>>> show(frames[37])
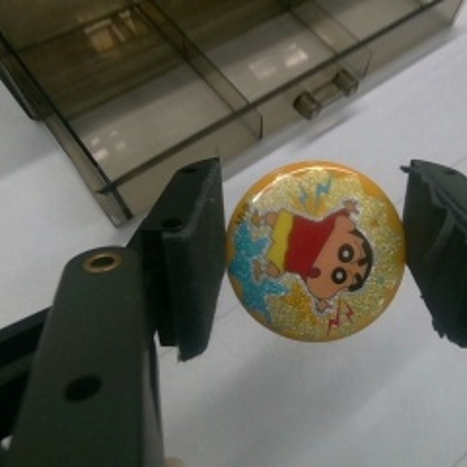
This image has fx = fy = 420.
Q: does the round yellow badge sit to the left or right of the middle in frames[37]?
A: right
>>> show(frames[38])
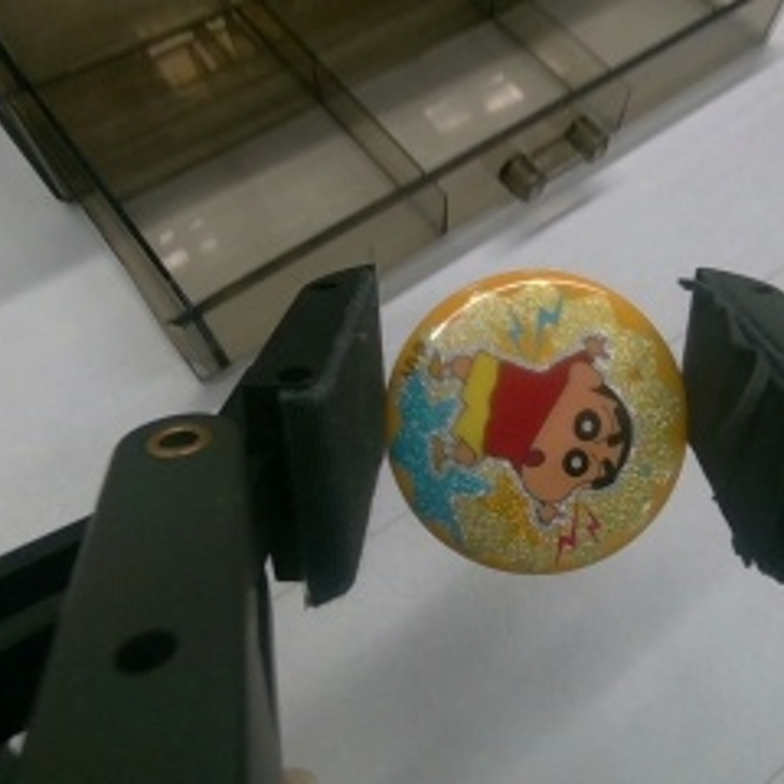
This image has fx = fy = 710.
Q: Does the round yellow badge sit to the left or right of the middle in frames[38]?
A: right
